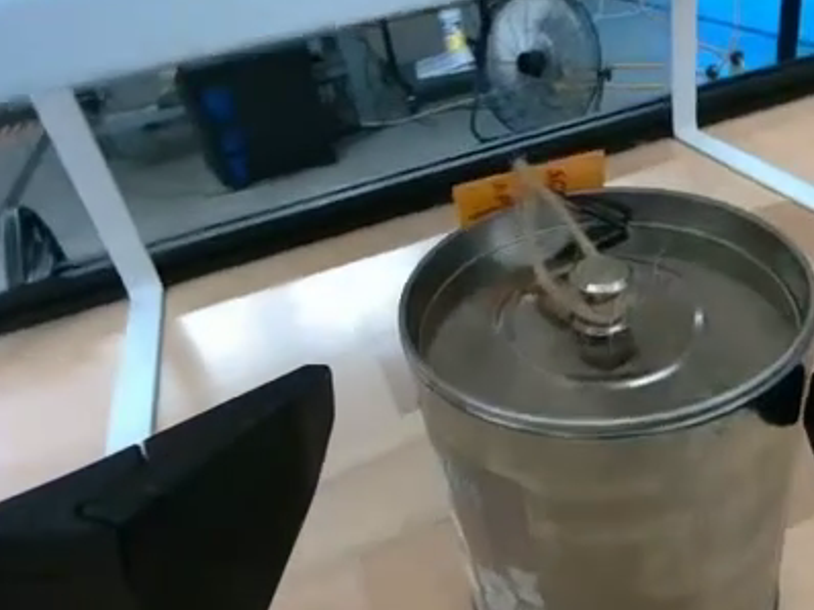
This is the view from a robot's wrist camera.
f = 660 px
Please estimate the fingertips' distance from the silver tin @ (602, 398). 0.9 centimeters
